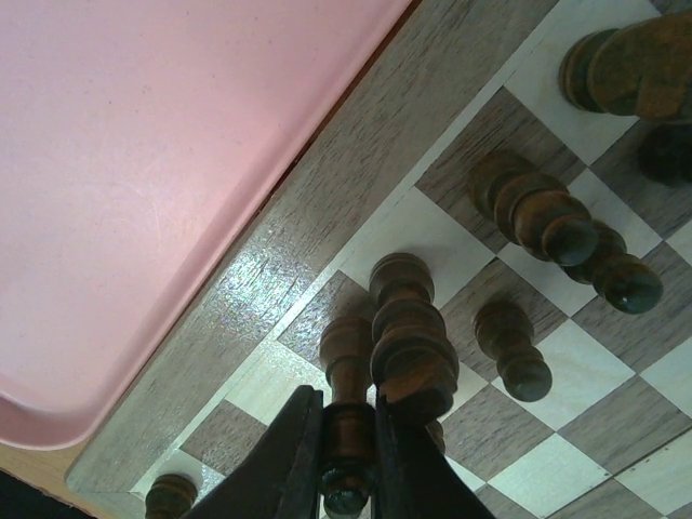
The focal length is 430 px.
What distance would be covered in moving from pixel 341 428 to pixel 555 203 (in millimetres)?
59

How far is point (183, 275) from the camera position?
0.143 meters

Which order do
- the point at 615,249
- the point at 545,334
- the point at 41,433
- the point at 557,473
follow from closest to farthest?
the point at 615,249 → the point at 545,334 → the point at 557,473 → the point at 41,433

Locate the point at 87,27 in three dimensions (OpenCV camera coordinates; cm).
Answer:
(-7.3, -6.5, 11.8)

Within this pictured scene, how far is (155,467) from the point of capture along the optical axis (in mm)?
154

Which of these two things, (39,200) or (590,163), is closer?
(590,163)

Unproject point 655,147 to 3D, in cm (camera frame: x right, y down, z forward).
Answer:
(7.2, -2.6, 9.7)

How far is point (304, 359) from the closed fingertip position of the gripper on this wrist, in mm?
39

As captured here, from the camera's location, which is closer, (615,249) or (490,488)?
(615,249)

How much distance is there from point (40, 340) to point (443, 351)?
159mm

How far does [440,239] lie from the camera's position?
0.371ft

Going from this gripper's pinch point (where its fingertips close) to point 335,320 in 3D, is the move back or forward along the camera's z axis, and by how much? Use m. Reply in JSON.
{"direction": "forward", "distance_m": 0.028}

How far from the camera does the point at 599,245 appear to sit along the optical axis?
0.100 m

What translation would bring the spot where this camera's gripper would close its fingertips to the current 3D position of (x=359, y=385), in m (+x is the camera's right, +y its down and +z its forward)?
(0.002, -0.003, 0.007)

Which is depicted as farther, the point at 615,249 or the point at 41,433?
the point at 41,433

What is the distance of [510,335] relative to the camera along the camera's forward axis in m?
0.109

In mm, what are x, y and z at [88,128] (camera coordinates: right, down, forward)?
(-79, -40, 128)

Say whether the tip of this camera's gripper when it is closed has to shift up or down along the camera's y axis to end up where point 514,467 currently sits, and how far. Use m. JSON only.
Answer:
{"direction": "down", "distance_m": 0.037}

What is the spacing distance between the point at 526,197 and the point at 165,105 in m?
0.104

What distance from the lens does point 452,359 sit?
0.081 meters

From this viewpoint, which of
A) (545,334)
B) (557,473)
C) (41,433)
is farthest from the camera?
(41,433)

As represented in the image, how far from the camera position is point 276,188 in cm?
11.7

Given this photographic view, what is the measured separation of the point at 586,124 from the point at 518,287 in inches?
1.74

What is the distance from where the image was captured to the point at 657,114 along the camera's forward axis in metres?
0.069

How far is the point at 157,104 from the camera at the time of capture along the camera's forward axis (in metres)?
0.124

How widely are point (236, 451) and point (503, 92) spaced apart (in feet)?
0.459
